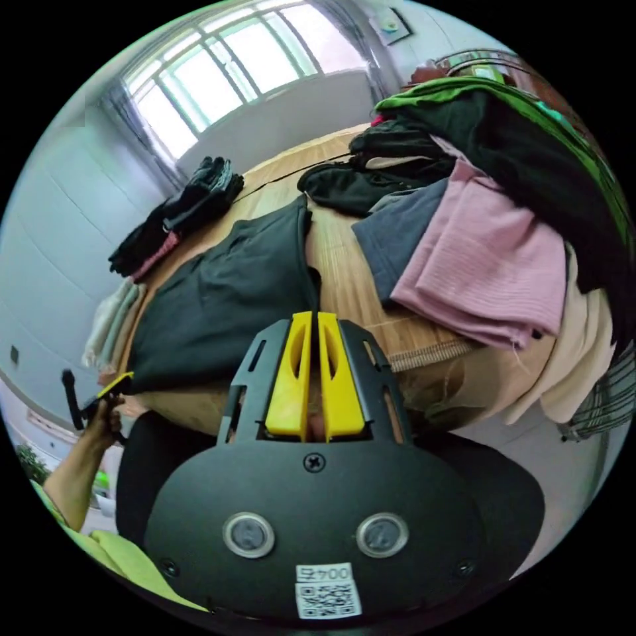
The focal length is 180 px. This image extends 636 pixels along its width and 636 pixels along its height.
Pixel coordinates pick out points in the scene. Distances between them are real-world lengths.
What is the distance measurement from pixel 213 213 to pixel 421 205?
83.5cm

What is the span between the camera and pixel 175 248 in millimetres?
770

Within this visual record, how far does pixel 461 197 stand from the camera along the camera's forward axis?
154mm

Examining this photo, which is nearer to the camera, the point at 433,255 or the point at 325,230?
the point at 433,255

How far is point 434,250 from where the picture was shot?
160mm

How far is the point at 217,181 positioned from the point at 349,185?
0.69 m

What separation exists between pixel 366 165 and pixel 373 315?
429 millimetres

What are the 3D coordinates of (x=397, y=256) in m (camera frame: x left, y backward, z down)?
(-0.088, -0.194, -0.079)

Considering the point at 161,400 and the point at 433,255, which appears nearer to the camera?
the point at 433,255

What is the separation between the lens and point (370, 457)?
1.79 inches

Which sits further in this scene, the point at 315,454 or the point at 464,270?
the point at 464,270

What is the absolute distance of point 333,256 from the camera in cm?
25.9

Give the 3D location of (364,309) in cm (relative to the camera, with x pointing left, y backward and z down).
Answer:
(-4.8, -19.7, -1.7)

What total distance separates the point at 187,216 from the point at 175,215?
0.240 ft

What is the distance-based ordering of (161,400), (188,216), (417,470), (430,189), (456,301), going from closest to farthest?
1. (417,470)
2. (456,301)
3. (430,189)
4. (161,400)
5. (188,216)

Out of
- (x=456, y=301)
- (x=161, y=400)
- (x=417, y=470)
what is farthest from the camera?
(x=161, y=400)

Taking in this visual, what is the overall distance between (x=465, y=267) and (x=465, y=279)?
1.2 cm

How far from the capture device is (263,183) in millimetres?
679

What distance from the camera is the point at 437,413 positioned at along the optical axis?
0.17m

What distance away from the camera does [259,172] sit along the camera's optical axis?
911 millimetres

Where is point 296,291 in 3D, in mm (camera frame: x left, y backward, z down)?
(30, -230, -42)

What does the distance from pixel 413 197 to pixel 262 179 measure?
0.85 metres

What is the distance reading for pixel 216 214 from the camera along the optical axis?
26.40 inches
